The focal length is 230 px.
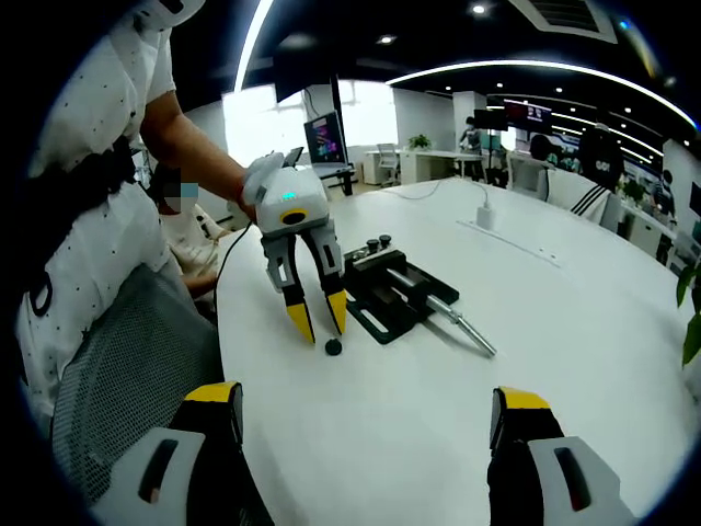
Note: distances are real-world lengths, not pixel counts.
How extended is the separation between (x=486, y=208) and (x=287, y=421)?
557 mm

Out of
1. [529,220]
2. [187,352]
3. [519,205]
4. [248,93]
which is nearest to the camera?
[187,352]

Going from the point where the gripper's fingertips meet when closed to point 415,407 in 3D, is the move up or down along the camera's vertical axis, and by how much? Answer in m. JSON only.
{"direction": "down", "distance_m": 0.057}

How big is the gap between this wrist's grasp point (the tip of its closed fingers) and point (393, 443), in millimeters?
88

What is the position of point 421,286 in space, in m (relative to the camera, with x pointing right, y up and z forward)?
(0.071, -0.011, 0.268)

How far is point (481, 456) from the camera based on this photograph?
131mm

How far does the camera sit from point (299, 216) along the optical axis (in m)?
0.217

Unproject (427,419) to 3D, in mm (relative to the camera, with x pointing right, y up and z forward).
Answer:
(59, -126, 174)

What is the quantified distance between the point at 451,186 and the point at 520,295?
2.572 ft

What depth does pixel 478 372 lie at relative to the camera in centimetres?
20.6

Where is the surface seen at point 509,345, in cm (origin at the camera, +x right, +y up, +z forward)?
(17.5, -8.1, 22.6)

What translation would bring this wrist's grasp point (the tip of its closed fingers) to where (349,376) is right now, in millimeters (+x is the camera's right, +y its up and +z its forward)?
(-16, -40, 98)

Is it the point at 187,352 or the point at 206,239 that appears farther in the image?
the point at 206,239

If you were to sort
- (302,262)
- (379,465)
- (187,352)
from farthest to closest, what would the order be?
(302,262)
(187,352)
(379,465)

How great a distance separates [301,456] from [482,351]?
214 millimetres

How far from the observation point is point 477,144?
314.4 cm

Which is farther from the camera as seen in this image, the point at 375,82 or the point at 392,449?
the point at 375,82

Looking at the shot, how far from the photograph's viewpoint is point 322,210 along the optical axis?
0.226m

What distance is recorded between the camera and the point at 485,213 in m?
0.478

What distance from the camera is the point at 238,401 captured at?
9.1 cm

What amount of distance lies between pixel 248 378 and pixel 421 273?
28.7 cm

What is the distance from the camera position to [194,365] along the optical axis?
22.4 cm

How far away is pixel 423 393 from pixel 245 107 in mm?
4703

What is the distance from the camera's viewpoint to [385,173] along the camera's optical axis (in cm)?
416.2

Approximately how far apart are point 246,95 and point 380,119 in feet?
9.082

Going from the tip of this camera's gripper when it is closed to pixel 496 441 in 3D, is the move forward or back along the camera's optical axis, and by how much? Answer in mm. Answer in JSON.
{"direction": "back", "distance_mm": 62}

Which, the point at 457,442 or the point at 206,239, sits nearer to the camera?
the point at 457,442
